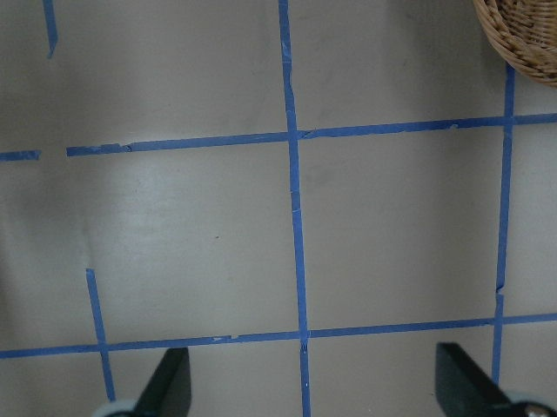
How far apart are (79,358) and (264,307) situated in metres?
0.236

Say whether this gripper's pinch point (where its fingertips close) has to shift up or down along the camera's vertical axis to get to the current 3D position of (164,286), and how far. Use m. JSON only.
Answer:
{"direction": "down", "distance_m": 0.034}

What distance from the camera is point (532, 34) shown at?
0.408 meters

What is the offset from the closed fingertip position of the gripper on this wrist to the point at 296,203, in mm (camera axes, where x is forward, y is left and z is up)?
(295, -6, 63)

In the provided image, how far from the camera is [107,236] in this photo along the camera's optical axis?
1.514 ft

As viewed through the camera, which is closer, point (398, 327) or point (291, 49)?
point (291, 49)

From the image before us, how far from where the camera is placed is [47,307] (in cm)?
47.9

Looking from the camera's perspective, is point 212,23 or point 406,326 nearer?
point 212,23

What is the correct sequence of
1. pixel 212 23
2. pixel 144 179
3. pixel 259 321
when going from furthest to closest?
pixel 259 321 → pixel 144 179 → pixel 212 23

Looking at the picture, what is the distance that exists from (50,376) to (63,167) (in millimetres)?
263

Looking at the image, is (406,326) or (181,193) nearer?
(181,193)

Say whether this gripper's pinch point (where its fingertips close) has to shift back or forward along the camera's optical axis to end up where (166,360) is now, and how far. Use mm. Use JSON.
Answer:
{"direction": "back", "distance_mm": 27}

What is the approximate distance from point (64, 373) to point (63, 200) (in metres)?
0.218

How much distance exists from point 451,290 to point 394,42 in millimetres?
289

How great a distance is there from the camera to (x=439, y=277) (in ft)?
1.557

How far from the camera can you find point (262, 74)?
426mm

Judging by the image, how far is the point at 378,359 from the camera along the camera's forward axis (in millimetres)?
496

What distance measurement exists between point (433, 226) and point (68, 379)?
479mm

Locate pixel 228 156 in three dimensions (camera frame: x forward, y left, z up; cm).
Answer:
(44.3, 5.7, 5.7)

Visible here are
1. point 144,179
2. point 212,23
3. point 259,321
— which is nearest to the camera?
point 212,23

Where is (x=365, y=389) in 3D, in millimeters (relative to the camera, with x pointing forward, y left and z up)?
(504, -107, -226)

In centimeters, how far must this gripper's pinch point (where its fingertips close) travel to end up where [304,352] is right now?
35.4

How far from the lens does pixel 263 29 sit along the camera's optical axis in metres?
0.417

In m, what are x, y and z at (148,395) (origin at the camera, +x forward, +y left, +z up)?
(0.113, 0.037, -0.052)

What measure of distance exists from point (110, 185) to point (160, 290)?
0.438 feet

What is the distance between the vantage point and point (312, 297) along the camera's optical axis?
0.478 meters

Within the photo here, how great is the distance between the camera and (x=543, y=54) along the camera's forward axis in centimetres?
36.0
